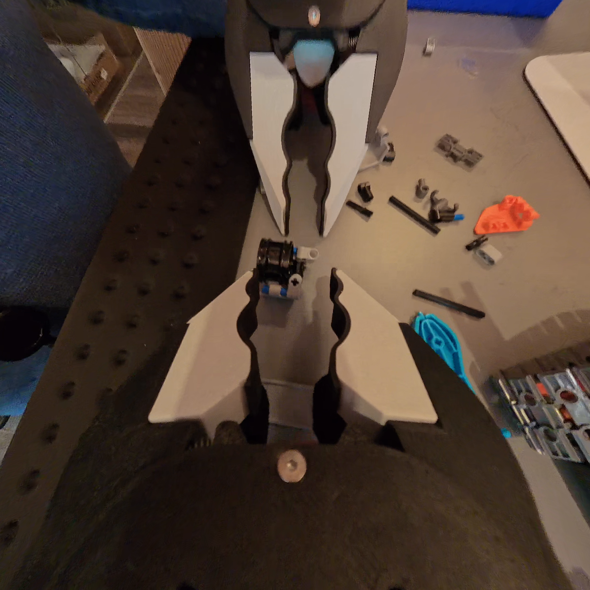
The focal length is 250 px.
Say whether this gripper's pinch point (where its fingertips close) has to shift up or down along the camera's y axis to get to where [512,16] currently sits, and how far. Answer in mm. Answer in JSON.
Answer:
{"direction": "up", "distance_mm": 306}

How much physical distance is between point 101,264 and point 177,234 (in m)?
0.05

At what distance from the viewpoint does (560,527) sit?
13.1 centimetres

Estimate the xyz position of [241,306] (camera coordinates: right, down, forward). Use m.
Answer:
(-0.022, 0.005, 0.100)

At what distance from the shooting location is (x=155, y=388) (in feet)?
0.22

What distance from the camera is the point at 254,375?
2.91 inches

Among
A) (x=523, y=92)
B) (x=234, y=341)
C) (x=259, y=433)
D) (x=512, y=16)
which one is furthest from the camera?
(x=512, y=16)

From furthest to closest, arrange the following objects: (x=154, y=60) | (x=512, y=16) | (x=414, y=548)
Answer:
(x=154, y=60) > (x=512, y=16) > (x=414, y=548)

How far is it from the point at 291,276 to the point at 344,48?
125mm

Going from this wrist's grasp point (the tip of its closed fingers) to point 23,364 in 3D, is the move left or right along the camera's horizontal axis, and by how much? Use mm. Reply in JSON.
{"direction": "left", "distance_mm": 188}

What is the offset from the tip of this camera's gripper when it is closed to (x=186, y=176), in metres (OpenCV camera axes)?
(-0.083, -0.075, 0.036)

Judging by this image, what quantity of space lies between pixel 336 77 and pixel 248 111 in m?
0.05

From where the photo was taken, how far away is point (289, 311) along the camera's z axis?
0.17 metres

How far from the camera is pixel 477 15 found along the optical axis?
0.942 feet

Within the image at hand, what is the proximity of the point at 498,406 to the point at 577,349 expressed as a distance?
0.07m

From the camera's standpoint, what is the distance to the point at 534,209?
7.76 inches

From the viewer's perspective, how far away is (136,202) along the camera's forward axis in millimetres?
181

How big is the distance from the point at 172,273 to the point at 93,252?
64mm

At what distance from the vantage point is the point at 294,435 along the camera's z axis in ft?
0.48

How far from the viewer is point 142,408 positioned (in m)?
0.06

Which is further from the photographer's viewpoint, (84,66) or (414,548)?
(84,66)

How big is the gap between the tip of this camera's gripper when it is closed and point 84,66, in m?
2.58

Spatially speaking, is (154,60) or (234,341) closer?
(234,341)

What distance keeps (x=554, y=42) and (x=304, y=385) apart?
44.2 cm

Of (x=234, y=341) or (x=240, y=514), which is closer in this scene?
(x=240, y=514)

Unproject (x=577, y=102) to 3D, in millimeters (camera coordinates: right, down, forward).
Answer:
(264, -180, 231)

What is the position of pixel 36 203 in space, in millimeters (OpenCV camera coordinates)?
(-149, -53, 142)
